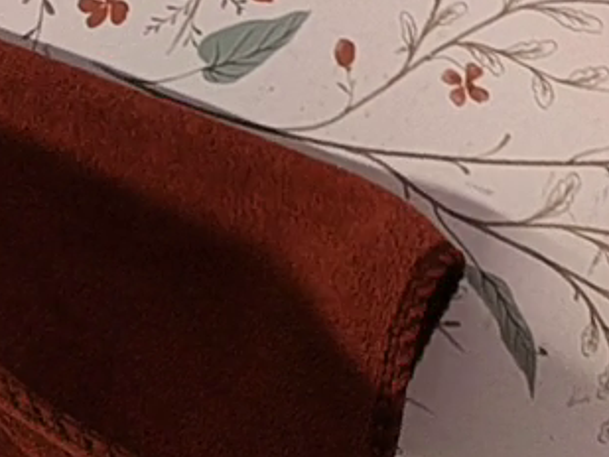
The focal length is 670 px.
Taking depth into account, the spot at pixel (259, 434) and the spot at pixel (46, 180) are 90 mm apart.
The actual distance between the spot at pixel (562, 8) and the spot at pixel (566, 229) is close to 60 mm.
In this image, the depth of the spot at pixel (259, 434) is roughly 160 mm.
The spot at pixel (32, 56) sits 184 mm from the camera.
The spot at pixel (46, 180) is at a depth of 177 mm.
From the lens, the spot at pixel (566, 229) is about 158 mm away.
The spot at pixel (539, 331) appears at a camera distance of 155 mm.
The range from the camera to the spot at pixel (290, 446) is 157 mm.
